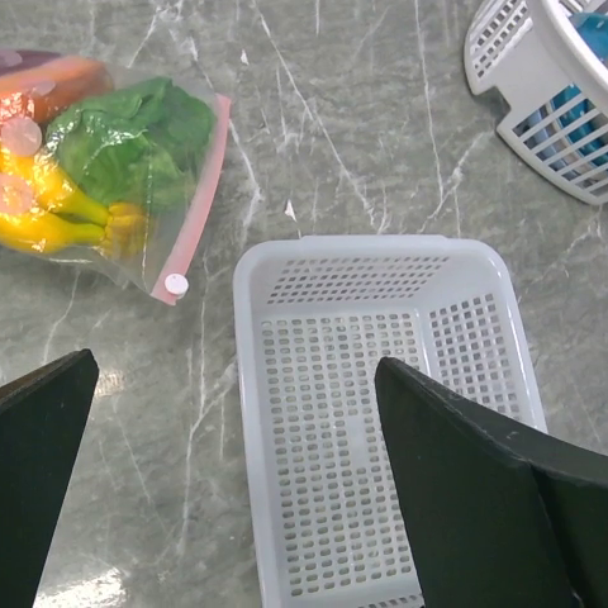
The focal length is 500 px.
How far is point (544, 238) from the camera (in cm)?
62.2
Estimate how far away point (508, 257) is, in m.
0.600
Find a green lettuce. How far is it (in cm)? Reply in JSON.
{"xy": [132, 145], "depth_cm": 34.6}
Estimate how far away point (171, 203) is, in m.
0.375
